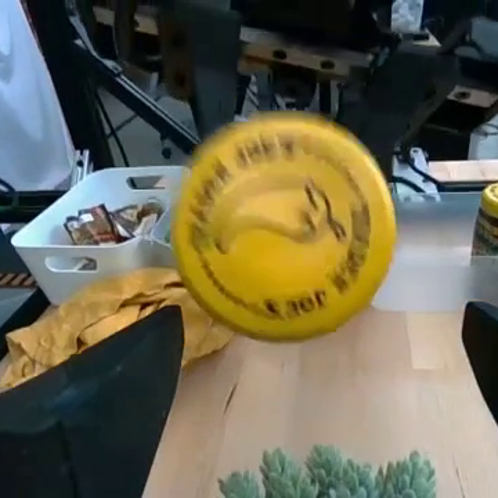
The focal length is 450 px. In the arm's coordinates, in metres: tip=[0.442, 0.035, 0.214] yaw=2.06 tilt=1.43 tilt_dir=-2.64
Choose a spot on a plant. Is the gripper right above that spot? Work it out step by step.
Plant: at (334, 477)
Where the gripper would land: (322, 324)
Offset right in the image ≈ 0.003 m
Offset up in the image ≈ 0.023 m (measured in the arm's xy plane; from this camera angle, the point appears below the landing spot)
Image right, in the arm's axes = (cos(yaw), sin(yaw)) = (cos(2.06), sin(2.06)) = (-0.470, 0.883)
Image up, in the arm's axes = (-sin(yaw), cos(yaw)) = (-0.883, -0.470)
Move = offset right · image right + offset up · image up = 0.003 · (-0.470, 0.883) + 0.023 · (-0.883, -0.470) = (-0.022, -0.008) m
New position = tip + move = (0.442, 0.035) + (-0.022, -0.008) = (0.420, 0.027) m
Distance to move = √((-0.022)² + (-0.008)²) = 0.023 m
Lined up (within 0.02 m)? 0.023 ≥ 0.02, so no
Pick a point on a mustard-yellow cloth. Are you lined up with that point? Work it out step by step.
Mustard-yellow cloth: at (119, 299)
Where the gripper would land: (322, 324)
Offset right in the image ≈ -0.161 m
Offset up in the image ≈ 0.236 m
Image right, in the arm's axes = (cos(yaw), sin(yaw)) = (cos(2.06), sin(2.06)) = (-0.470, 0.883)
Image up, in the arm's axes = (-sin(yaw), cos(yaw)) = (-0.883, -0.470)
Move = offset right · image right + offset up · image up = -0.161 · (-0.470, 0.883) + 0.236 · (-0.883, -0.470) = (-0.133, -0.253) m
New position = tip + move = (0.442, 0.035) + (-0.133, -0.253) = (0.309, -0.218) m
Distance to move = √((-0.133)² + (-0.253)²) = 0.286 m
Lined up (within 0.02 m)? 0.286 ≥ 0.02, so no
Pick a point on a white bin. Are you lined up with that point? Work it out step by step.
White bin: at (51, 256)
Where the gripper would land: (322, 324)
Offset right in the image ≈ -0.249 m
Offset up in the image ≈ 0.303 m
Image right, in the arm's axes = (cos(yaw), sin(yaw)) = (cos(2.06), sin(2.06)) = (-0.470, 0.883)
Image up, in the arm's axes = (-sin(yaw), cos(yaw)) = (-0.883, -0.470)
Move = offset right · image right + offset up · image up = -0.249 · (-0.470, 0.883) + 0.303 · (-0.883, -0.470) = (-0.151, -0.362) m
New position = tip + move = (0.442, 0.035) + (-0.151, -0.362) = (0.291, -0.327) m
Distance to move = √((-0.151)² + (-0.362)²) = 0.392 m
Lined up (within 0.02 m)? 0.392 ≥ 0.02, so no
